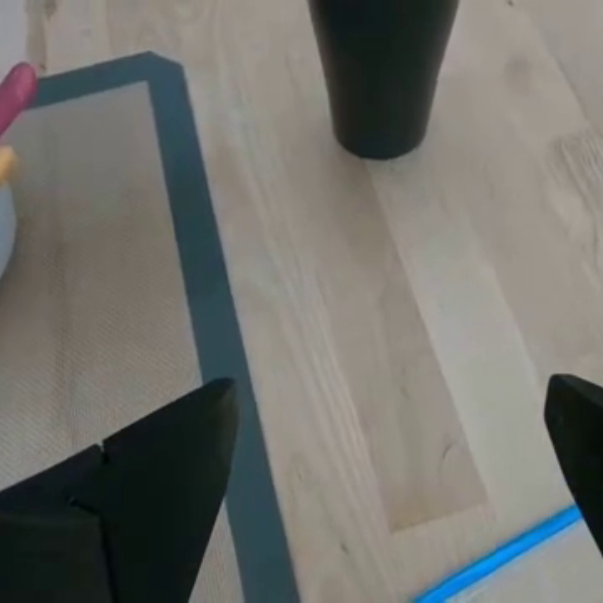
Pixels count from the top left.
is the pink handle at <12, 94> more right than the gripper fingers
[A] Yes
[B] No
B
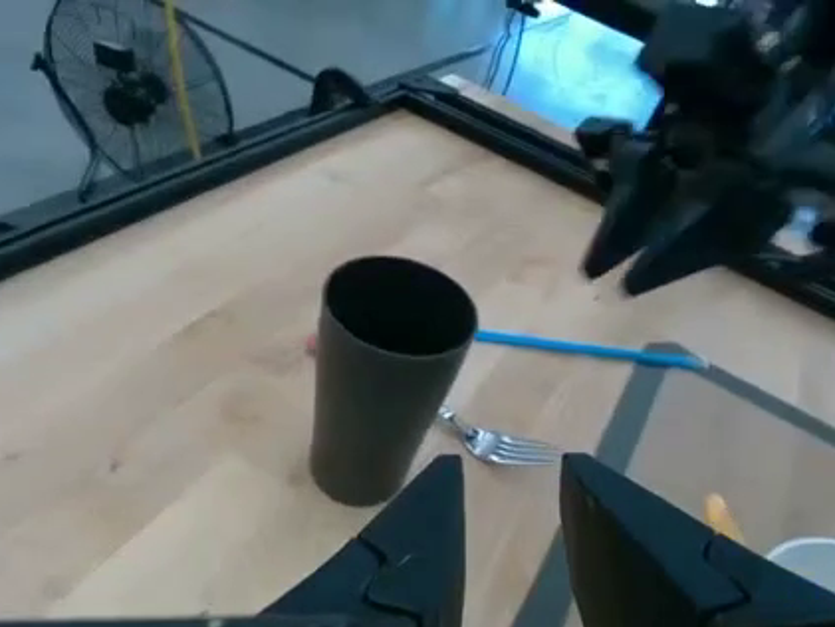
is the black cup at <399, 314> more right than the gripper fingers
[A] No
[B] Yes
A
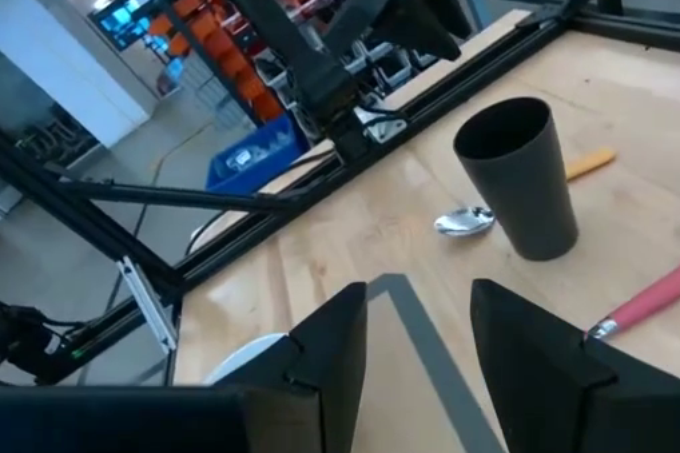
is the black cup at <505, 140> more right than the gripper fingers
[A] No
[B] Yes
B
